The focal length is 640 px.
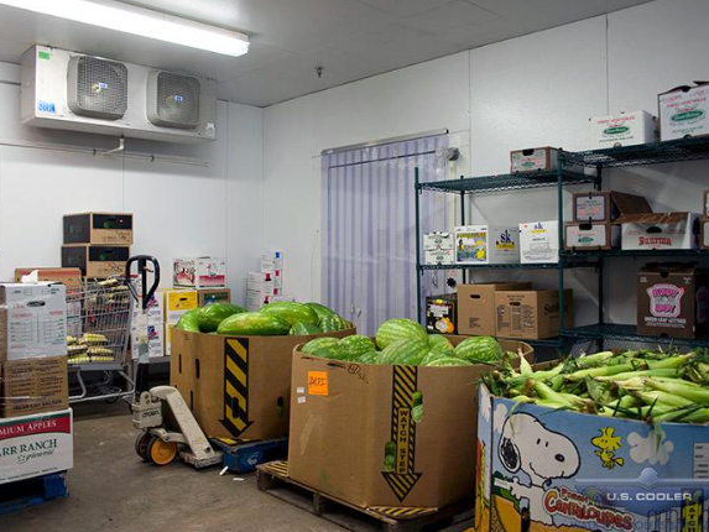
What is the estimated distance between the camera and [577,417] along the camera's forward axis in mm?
1875

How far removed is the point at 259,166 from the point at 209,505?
191 inches

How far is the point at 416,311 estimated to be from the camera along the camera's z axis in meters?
5.73

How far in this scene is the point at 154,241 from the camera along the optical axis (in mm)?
6601

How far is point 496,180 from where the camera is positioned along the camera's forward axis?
4739 millimetres

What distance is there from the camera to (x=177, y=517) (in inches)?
126

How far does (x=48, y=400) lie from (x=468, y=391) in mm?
2222

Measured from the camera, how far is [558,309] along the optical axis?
15.0 ft

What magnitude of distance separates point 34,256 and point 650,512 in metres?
5.55

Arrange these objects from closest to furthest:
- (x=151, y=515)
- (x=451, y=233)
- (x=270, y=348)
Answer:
1. (x=151, y=515)
2. (x=270, y=348)
3. (x=451, y=233)

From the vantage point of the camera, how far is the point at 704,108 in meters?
3.57

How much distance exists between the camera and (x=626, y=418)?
5.99ft

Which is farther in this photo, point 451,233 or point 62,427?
point 451,233

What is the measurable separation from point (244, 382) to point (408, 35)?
9.92 ft

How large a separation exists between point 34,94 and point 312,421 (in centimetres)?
393

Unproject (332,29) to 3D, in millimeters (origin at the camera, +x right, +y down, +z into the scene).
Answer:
(-173, -1839, 4932)

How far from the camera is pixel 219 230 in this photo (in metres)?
7.13

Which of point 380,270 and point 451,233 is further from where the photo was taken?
point 380,270

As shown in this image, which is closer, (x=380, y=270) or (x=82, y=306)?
(x=82, y=306)

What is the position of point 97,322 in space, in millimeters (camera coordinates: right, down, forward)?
(-2091, 457, 5140)

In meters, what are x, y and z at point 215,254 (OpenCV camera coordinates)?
(-1.55, -0.13, 7.10)

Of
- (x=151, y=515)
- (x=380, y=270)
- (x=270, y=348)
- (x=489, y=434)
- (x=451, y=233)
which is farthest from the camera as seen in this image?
(x=380, y=270)

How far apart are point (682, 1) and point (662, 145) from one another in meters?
1.13
